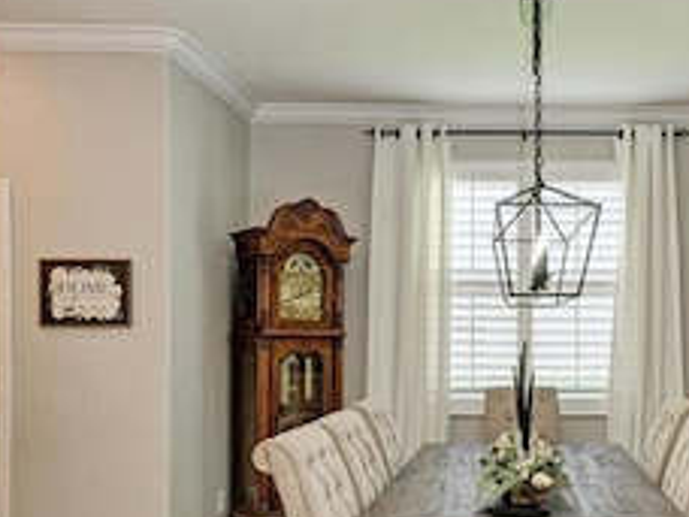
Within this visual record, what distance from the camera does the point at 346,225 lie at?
5.28m

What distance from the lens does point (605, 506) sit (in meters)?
2.54

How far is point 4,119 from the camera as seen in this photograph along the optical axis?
433 centimetres

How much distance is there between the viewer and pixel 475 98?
16.2ft

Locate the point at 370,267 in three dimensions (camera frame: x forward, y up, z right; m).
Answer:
(5.13, -0.07, 0.19)

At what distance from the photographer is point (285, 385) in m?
4.78

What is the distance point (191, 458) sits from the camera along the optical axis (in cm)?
440

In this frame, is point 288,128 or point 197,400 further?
point 288,128

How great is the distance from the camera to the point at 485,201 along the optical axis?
17.0 feet

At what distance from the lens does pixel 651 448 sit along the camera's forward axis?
3.58m

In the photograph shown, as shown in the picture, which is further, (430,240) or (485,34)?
(430,240)

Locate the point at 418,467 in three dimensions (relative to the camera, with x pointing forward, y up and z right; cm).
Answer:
(347, -87, 32)

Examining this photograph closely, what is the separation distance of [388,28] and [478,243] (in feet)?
5.49

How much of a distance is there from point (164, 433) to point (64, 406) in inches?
18.7

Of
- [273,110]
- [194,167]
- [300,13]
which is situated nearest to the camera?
[300,13]

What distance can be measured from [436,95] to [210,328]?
1.81 meters

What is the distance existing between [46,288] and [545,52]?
2565mm

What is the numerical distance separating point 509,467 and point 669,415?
1408mm

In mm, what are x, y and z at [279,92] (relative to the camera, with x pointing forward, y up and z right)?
(5114, 930, -316)

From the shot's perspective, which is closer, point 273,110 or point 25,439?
point 25,439

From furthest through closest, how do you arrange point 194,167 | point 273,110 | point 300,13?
1. point 273,110
2. point 194,167
3. point 300,13

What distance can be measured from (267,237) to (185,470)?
127cm

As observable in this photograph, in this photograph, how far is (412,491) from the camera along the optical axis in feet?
9.82
